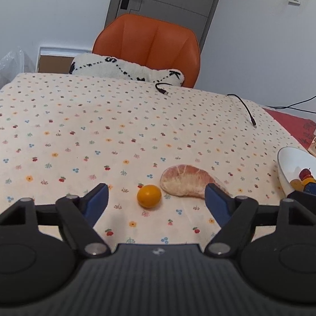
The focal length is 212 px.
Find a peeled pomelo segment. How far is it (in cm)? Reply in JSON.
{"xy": [189, 180], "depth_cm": 23.7}
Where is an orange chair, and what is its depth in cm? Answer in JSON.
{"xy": [149, 44], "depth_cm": 88.6}
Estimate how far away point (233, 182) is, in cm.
28.0
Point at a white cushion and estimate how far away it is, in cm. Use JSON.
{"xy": [126, 70], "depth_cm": 81.0}
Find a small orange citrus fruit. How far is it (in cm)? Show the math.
Position in the image: (149, 195)
Edges: (136, 196), (161, 196)
Span in the image = 161 - 136 = 25 px
True span ≈ 2.5 cm
Distance from the camera = focal length · true span / span in the image = 212 · 2.5 / 25 = 21.2 cm
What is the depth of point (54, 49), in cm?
137.9
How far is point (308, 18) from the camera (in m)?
0.783
